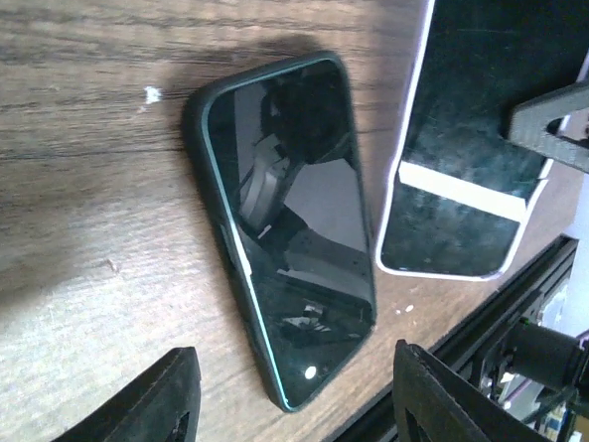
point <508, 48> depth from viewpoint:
0.169 m.
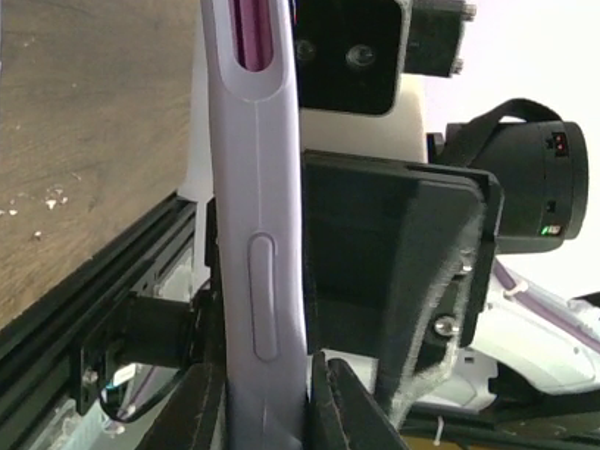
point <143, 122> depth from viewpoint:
0.563 m.
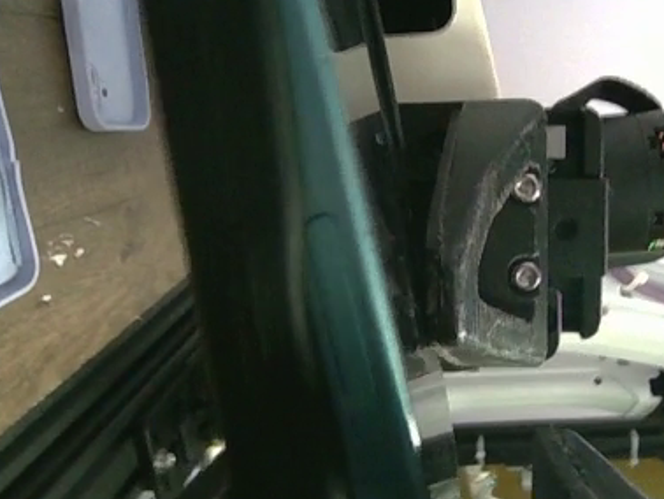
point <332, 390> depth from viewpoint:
0.073 m.
